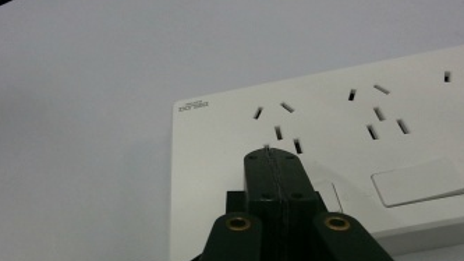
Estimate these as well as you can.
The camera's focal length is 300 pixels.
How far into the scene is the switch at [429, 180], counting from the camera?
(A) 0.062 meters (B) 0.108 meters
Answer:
(B) 0.108 meters
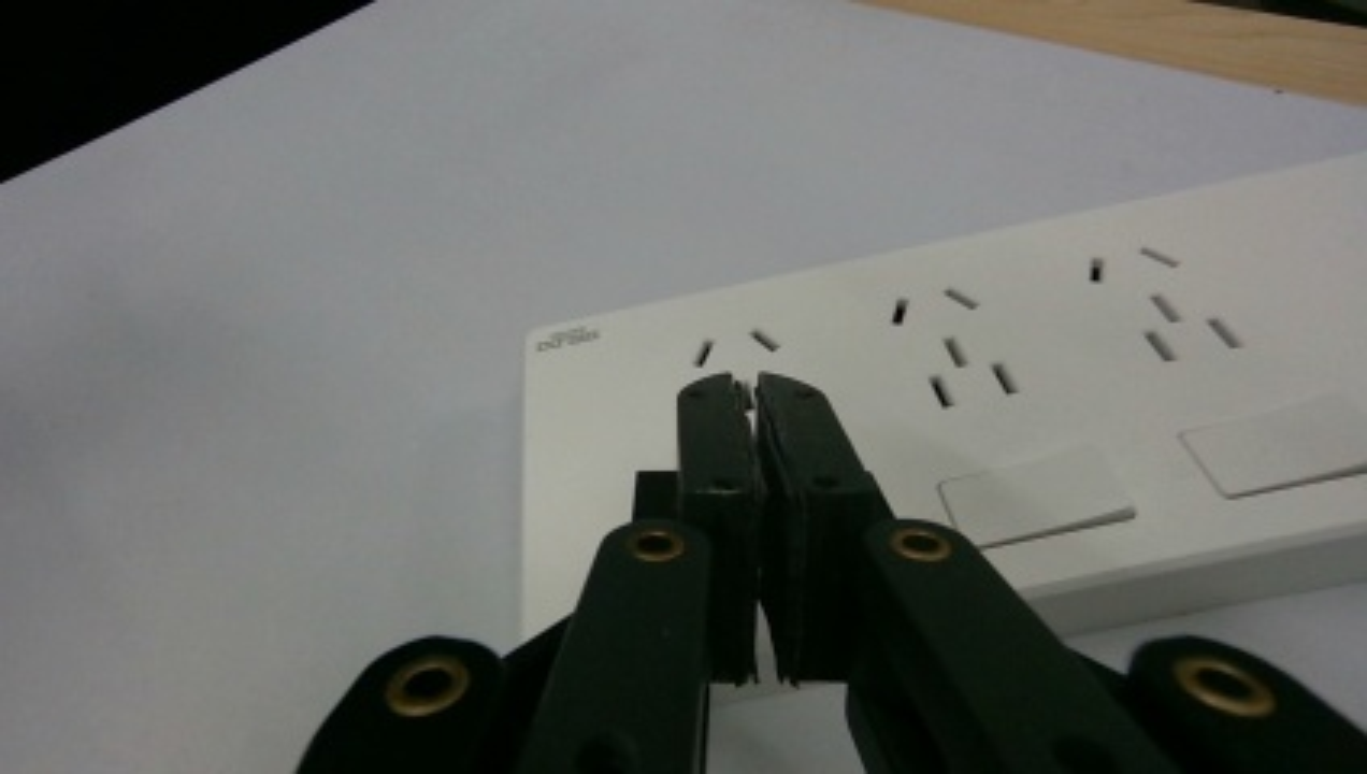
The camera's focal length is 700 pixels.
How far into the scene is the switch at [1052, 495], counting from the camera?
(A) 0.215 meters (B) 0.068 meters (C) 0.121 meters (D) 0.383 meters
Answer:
(C) 0.121 meters
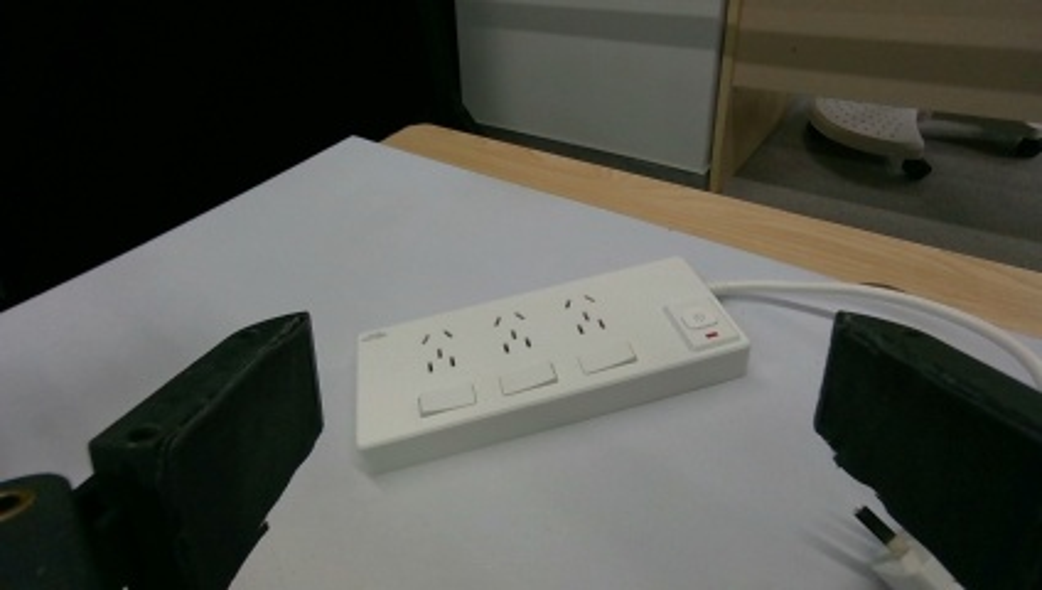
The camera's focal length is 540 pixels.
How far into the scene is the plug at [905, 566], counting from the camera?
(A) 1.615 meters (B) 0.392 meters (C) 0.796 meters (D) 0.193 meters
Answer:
(D) 0.193 meters
